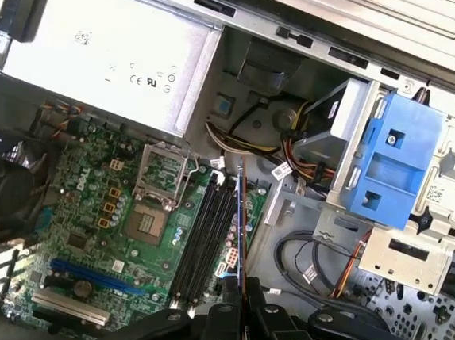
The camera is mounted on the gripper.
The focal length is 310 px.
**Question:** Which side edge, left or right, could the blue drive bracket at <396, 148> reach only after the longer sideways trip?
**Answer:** left

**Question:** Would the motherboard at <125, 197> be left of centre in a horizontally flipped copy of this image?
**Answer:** no

